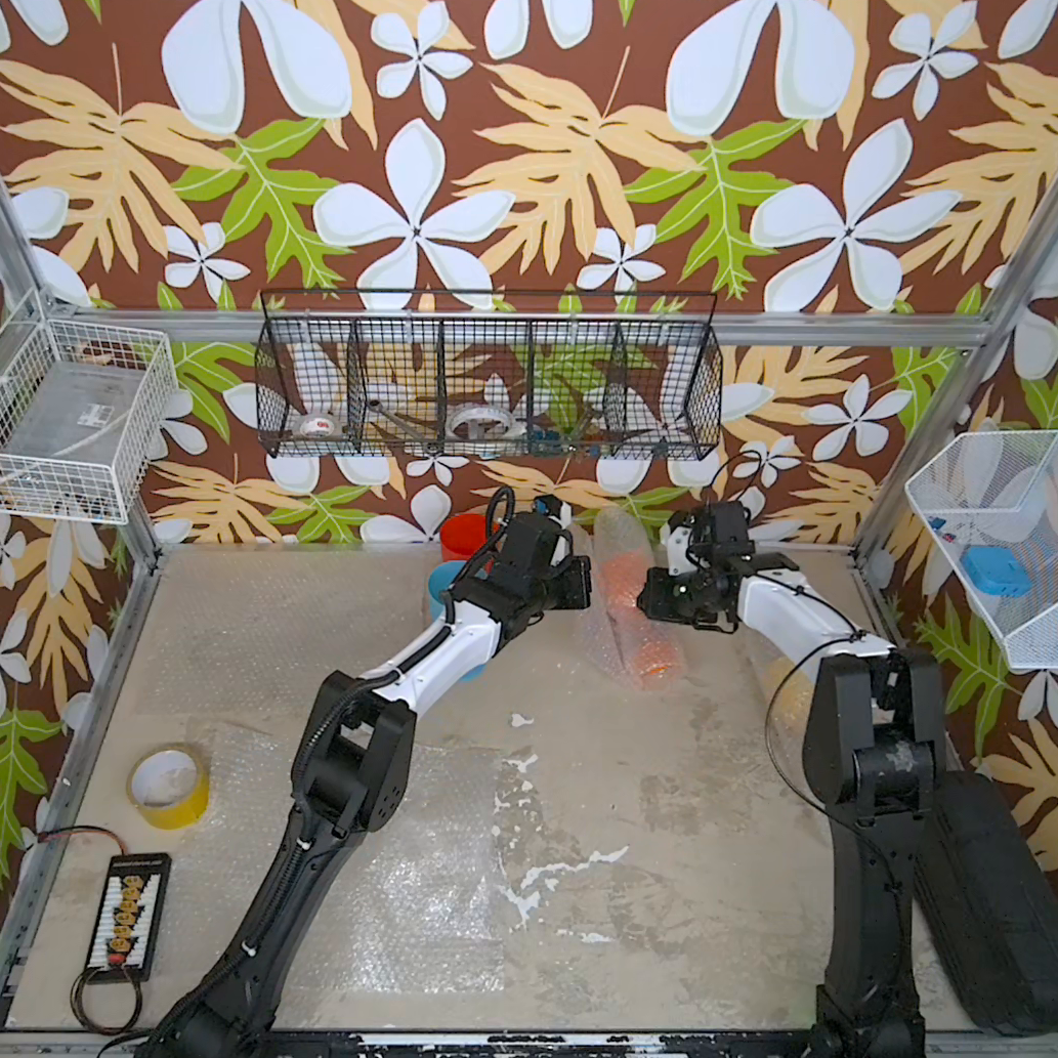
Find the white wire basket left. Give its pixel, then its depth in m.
(66, 418), 0.875 m
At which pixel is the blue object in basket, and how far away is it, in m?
(998, 570), 0.834 m
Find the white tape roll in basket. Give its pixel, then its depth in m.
(478, 412), 1.000 m
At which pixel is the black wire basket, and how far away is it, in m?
(389, 373), 1.019 m
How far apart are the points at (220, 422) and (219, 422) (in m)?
0.002
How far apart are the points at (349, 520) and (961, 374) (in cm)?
90.3
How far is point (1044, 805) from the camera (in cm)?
88.1
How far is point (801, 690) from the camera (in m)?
0.964
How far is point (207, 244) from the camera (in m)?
0.886
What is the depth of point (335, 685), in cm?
67.3
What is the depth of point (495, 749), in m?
0.986
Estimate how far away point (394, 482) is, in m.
1.177
